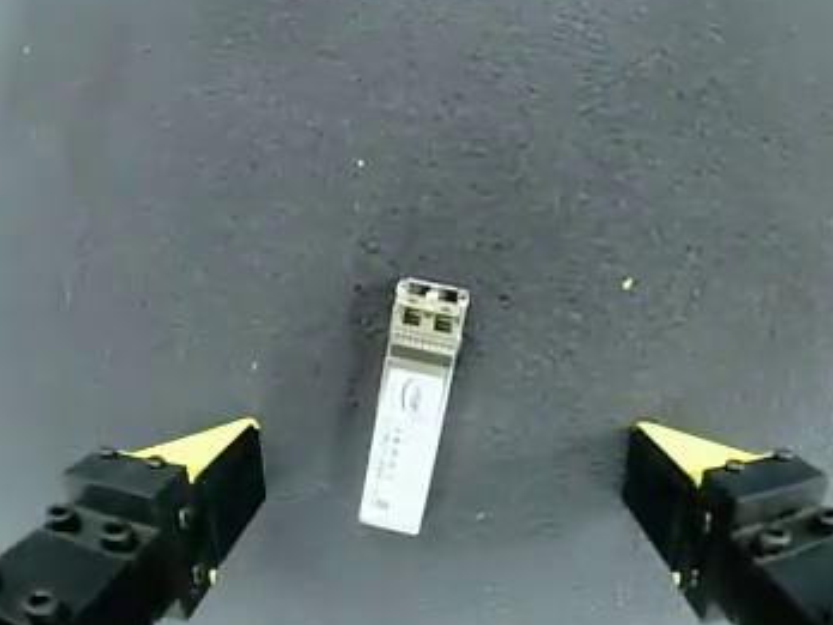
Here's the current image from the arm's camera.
Query: What's the z-distance of the module from the camera?
A. 2.2 inches B. 3.8 inches
Result: B
Query: What's the z-distance of the table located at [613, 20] from the camera?
A. 6.5 inches B. 3.9 inches
Result: B
Query: What gripper opening do I need for the module in inches?
Result: 0.5 inches.
